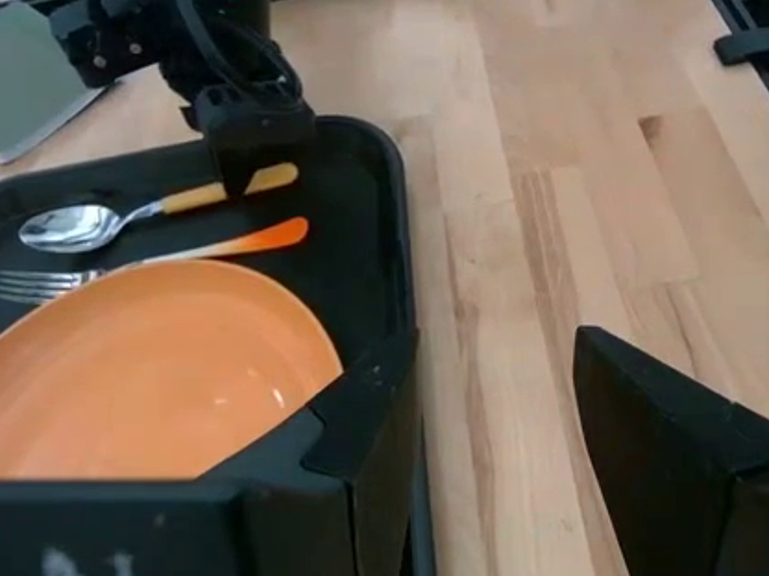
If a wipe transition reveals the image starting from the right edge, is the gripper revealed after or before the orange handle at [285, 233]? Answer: Before.
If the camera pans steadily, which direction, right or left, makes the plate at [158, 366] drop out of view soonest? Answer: Right.
